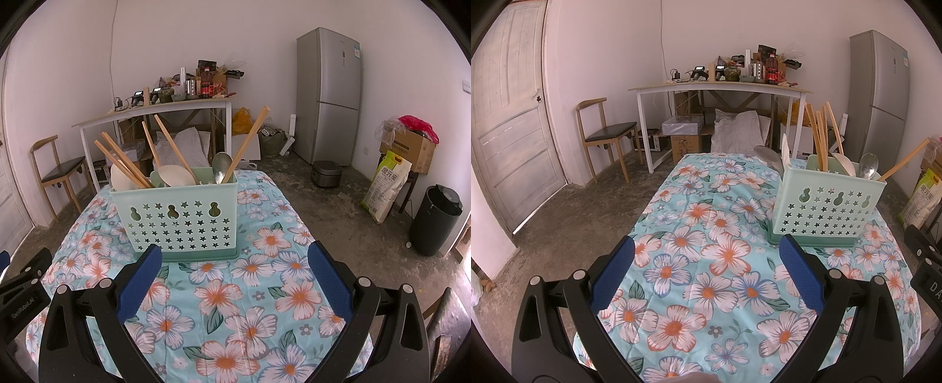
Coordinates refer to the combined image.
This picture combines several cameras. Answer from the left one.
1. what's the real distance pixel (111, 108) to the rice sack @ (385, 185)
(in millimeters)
3274
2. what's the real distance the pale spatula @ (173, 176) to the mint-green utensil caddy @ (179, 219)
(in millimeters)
65
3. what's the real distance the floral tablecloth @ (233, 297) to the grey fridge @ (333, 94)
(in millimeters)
2076
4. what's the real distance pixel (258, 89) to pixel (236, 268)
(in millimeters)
2289
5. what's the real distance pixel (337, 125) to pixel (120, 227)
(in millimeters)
2149
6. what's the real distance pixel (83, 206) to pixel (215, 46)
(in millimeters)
2324
